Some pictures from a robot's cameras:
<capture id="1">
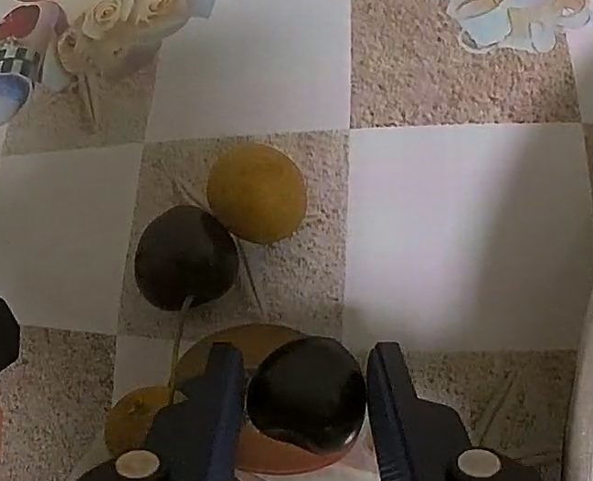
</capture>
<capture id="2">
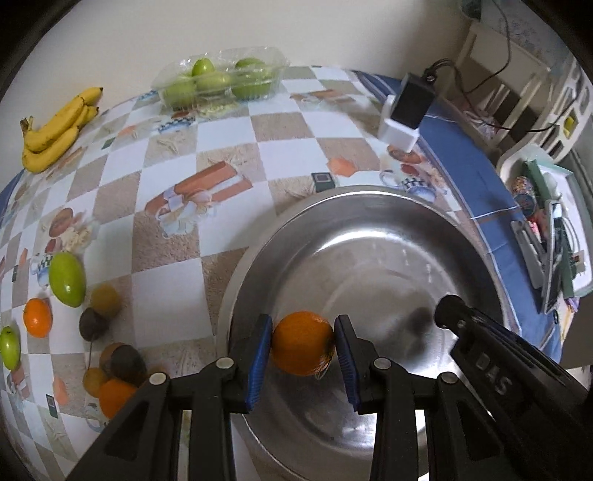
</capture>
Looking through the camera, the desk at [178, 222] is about 0.171 m away.
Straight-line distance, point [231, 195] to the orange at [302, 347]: 0.142 m.
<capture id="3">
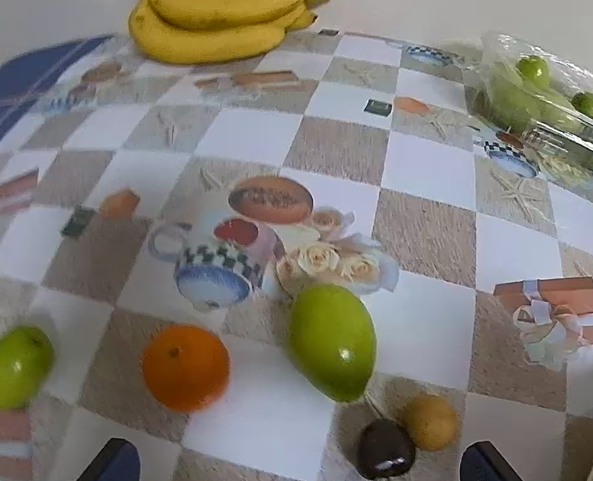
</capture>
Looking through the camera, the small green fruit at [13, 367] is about 0.149 m away.
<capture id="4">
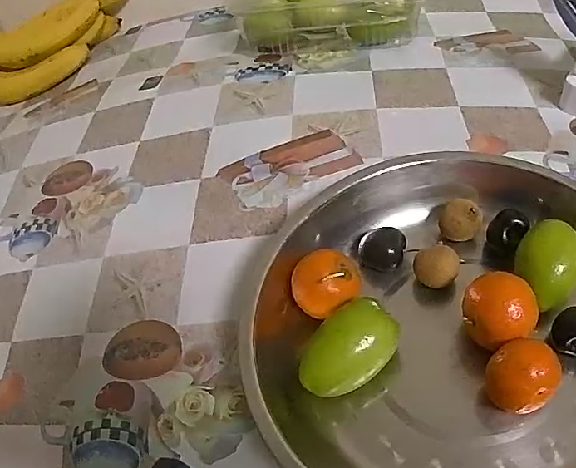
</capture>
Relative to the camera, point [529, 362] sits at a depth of 0.204 m.
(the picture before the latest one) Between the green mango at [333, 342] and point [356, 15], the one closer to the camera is the green mango at [333, 342].
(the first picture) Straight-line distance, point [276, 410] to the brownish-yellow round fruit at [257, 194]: 0.051 m.
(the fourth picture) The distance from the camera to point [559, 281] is 0.237 m.
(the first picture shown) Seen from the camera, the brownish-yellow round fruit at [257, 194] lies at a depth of 0.133 m.
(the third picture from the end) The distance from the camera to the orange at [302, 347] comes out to 0.106 m.
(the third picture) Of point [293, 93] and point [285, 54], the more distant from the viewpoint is point [285, 54].
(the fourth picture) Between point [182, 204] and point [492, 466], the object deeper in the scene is point [182, 204].
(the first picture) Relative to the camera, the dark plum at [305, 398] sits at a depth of 0.117 m.
